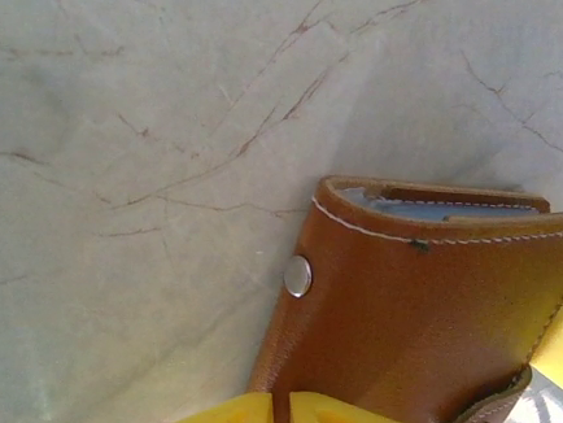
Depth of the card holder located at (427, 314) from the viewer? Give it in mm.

87 mm

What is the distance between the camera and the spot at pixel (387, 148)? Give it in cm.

9.1 cm

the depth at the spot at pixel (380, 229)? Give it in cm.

7.5 cm

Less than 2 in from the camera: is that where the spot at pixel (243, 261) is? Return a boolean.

false

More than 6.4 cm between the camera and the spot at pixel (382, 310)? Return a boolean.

true

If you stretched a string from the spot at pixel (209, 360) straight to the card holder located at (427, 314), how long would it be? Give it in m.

0.039 m

